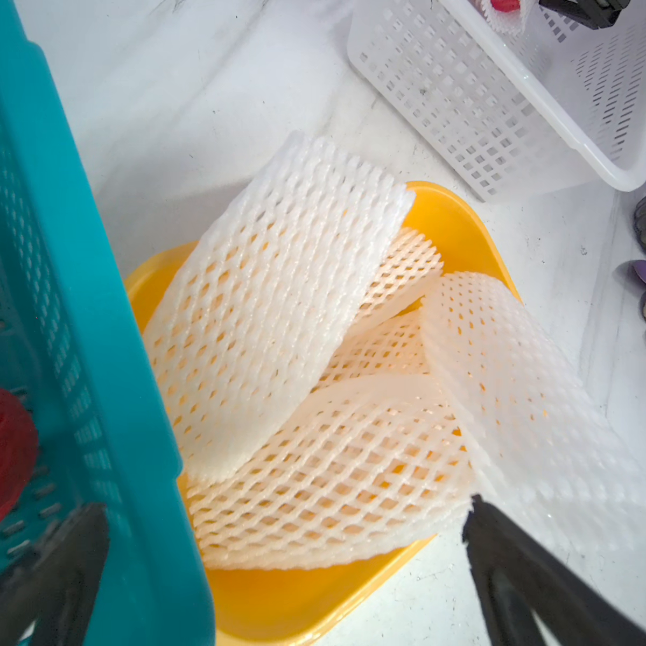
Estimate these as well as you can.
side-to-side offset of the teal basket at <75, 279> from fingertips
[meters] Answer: It's 0.064 meters left.
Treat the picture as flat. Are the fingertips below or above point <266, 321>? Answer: In the picture, the fingertips are below point <266, 321>.
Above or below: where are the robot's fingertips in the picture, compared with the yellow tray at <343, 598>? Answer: In the picture, the robot's fingertips are above the yellow tray at <343, 598>.
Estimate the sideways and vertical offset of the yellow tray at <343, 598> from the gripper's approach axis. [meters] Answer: Move the gripper 0.021 meters right and 0.080 meters down.
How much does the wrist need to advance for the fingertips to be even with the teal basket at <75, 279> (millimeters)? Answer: 39 millimeters more.
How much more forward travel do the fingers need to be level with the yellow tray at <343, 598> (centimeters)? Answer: 2.4 centimeters more.
